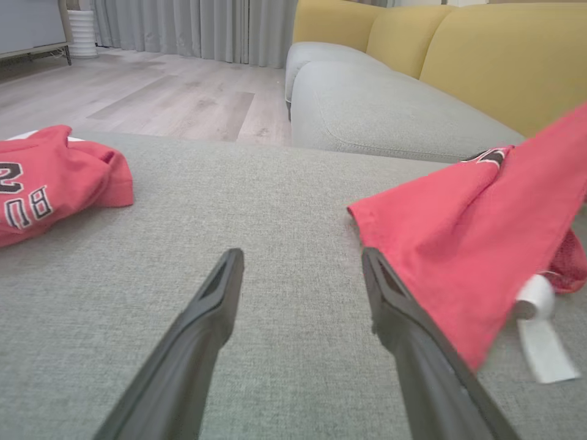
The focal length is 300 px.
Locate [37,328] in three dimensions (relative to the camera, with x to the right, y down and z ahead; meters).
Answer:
(-0.130, 0.055, 0.148)

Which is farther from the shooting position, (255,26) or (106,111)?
(255,26)

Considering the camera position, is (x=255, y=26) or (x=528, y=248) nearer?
(x=528, y=248)

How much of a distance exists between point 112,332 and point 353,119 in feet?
2.000

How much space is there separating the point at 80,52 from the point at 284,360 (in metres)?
3.320

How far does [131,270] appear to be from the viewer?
0.601 feet

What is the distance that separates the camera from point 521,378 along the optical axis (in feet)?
0.486

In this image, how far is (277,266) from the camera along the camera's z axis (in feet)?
0.643

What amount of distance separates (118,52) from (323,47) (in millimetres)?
2249

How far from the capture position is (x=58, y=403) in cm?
12.3

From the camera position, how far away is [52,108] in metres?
1.496

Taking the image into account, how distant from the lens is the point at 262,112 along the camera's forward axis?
186.7cm

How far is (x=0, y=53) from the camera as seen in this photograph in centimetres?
172.2

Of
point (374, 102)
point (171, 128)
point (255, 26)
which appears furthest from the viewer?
point (255, 26)

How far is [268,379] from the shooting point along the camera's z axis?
139 mm

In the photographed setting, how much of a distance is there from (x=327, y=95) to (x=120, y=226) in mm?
742

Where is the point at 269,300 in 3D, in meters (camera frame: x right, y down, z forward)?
(-0.014, 0.047, 0.174)

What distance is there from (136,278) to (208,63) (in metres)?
3.324

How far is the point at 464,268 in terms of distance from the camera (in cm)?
19.6

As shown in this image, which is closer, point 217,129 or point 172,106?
point 217,129

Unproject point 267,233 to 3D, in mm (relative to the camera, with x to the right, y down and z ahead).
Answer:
(-19, 11, 223)

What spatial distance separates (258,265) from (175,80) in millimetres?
2487

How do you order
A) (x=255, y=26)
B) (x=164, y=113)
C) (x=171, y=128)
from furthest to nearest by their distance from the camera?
(x=255, y=26) > (x=164, y=113) > (x=171, y=128)
